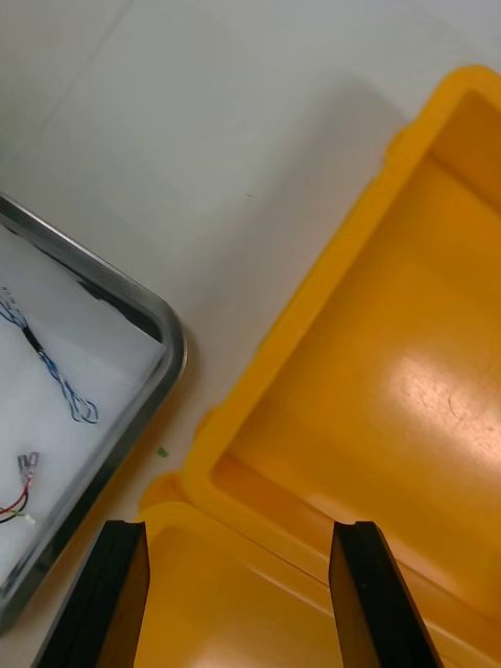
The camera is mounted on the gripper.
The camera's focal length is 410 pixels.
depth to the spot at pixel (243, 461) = 0.299 meters
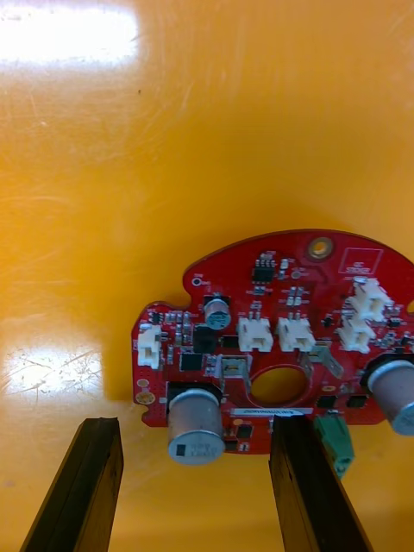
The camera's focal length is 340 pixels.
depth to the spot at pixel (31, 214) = 0.088 meters
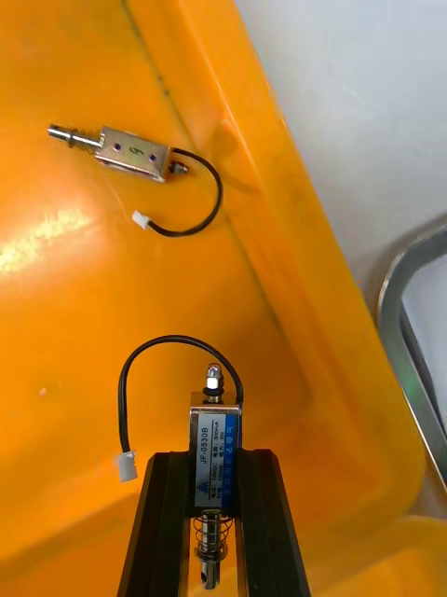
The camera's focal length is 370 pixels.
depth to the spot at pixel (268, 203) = 0.114 meters
